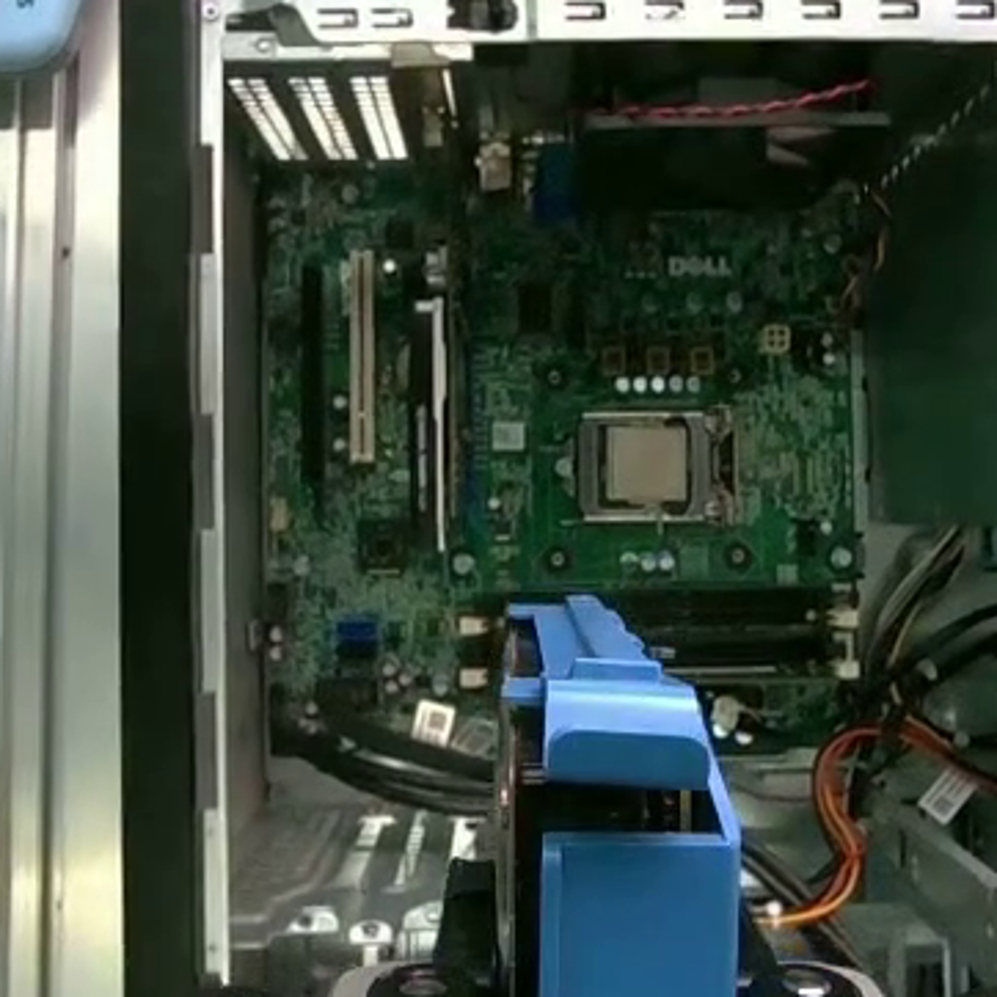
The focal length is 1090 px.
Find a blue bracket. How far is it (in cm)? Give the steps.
Position in the image: (637, 907)
Opposite edges: (543, 855), (738, 838)
Size in the image = √((738 − 543)² + (855 − 838)²) = 196 px
Physical size ≈ 2.0 cm
Distance = focal length × physical size ÷ size in the image = 1090 × 2.0 ÷ 196 = 11.1 cm
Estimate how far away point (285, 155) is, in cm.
43.3
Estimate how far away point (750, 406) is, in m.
0.453
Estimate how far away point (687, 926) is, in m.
0.111
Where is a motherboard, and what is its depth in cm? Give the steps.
Position in the image: (535, 397)
Opposite edges: (267, 443), (851, 438)
Size in the image = √((851 − 267)² + (443 − 438)²) = 584 px
Physical size ≈ 24.1 cm
Distance = focal length × physical size ÷ size in the image = 1090 × 24.1 ÷ 584 = 45.0 cm
